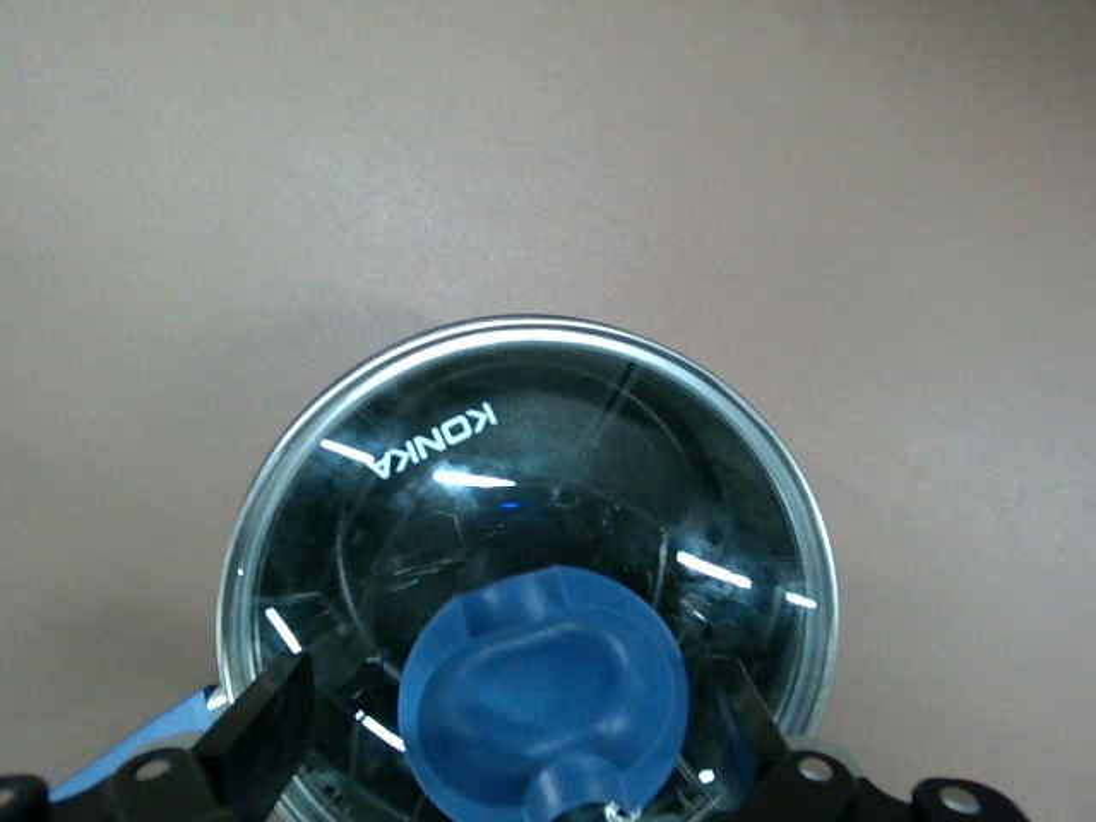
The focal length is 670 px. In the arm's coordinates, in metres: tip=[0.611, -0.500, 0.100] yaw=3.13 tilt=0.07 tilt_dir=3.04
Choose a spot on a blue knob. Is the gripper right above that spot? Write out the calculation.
Blue knob: at (547, 692)
Spot straight below the gripper: (511, 669)
Gap right in the image ≈ 0.008 m
Gap up in the image ≈ 0.009 m (measured in the arm's xy plane; from this camera angle, the point appears below the landing spot)
Image right, in the arm's axes = (cos(yaw), sin(yaw)) = (cos(3.13), sin(3.13)) = (-1.000, 0.012)
Image up, in the arm's axes = (-sin(yaw), cos(yaw)) = (-0.012, -1.000)
Move = gap right * image right + gap up * image up = 0.008 * (-1.000, 0.012) + 0.009 * (-0.012, -1.000) = (-0.008, -0.009) m
Target = tip + move = (0.611, -0.500) + (-0.008, -0.009) = (0.603, -0.509) m
Length of the move = sqrt((-0.008)^2 + (-0.009)^2) = 0.012 m
Lined up (within 0.02 m)? 0.012 < 0.02, so yes
